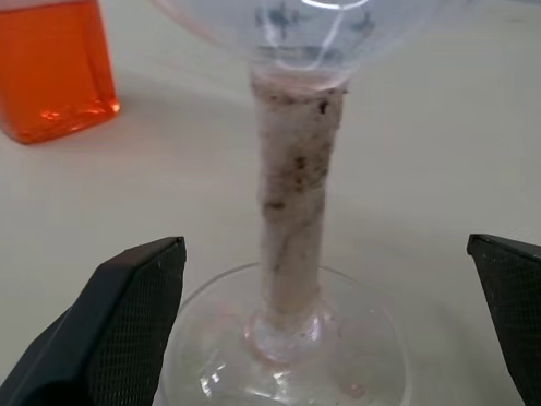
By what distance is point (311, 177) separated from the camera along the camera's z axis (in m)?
0.085

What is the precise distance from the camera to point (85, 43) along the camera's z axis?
0.221 metres

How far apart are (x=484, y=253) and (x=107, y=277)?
0.256ft

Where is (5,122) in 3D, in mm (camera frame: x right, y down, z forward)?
(-134, -41, 221)

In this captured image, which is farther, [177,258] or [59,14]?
[59,14]

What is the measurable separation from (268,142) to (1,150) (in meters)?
0.195

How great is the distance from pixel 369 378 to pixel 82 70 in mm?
202

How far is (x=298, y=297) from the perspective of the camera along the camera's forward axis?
11.4 centimetres

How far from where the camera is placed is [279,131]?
7.9 centimetres

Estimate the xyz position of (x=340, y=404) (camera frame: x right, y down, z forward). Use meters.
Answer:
(0.018, 0.051, 0.106)

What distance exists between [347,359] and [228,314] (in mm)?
36

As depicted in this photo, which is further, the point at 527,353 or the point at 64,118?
the point at 64,118

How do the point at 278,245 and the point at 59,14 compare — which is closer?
the point at 278,245

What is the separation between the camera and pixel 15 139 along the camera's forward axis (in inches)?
8.88

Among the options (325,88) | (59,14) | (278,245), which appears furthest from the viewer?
(59,14)

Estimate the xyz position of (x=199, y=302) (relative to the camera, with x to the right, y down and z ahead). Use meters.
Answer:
(-0.021, 0.030, 0.127)

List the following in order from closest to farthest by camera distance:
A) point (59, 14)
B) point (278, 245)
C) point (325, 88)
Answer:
1. point (325, 88)
2. point (278, 245)
3. point (59, 14)

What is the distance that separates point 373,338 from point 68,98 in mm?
194

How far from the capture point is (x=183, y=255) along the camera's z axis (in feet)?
0.317

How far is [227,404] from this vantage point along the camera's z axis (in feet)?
0.351

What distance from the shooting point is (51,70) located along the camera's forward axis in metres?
0.217

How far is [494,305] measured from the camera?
89mm

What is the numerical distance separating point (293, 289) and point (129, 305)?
0.169ft
